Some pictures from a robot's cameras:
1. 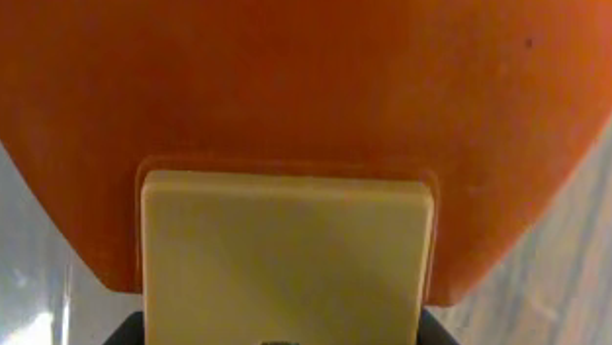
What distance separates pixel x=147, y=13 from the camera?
Roughly 7.1 centimeters.

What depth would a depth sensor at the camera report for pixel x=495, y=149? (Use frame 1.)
Roughly 7.8 centimeters.

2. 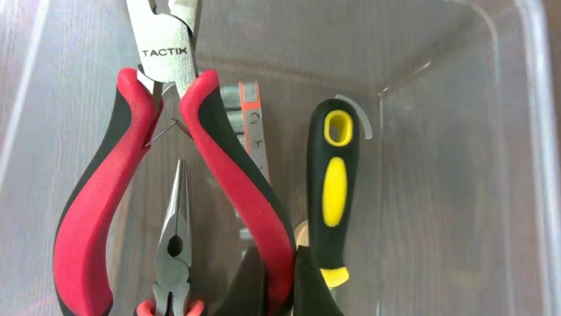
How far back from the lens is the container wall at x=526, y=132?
Roughly 23.7 centimeters.

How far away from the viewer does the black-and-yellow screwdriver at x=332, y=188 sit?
Roughly 15.4 centimeters.

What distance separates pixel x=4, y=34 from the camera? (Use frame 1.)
Roughly 7.2 centimeters.

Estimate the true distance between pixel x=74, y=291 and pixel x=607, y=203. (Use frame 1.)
Roughly 14.0 centimeters.

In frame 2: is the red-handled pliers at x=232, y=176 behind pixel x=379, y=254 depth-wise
No.

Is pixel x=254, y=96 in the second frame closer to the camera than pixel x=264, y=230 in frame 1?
No.

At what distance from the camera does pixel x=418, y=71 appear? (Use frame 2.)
Roughly 22.4 centimeters.

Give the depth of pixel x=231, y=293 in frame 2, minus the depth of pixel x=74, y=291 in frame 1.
-11.3 centimeters.

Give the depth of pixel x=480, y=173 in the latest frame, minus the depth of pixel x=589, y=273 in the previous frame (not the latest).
5.9 centimeters.

